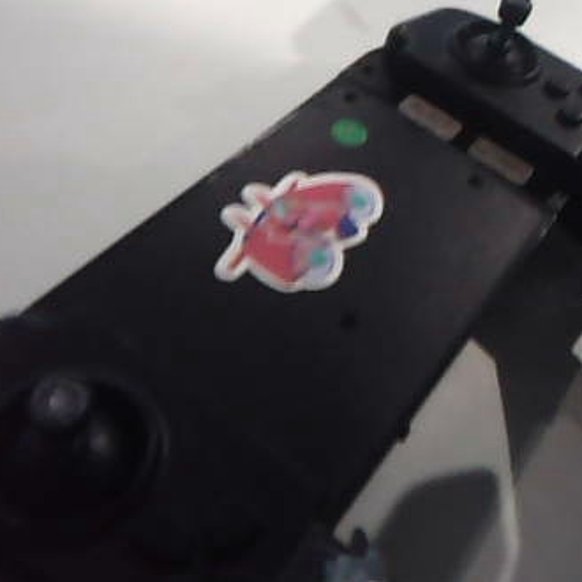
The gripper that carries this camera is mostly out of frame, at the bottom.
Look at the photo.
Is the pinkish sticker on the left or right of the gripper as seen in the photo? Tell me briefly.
Confirmed: left.

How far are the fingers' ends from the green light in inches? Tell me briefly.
roughly 6.5 inches

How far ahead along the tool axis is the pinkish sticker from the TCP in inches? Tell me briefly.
4.9 inches.

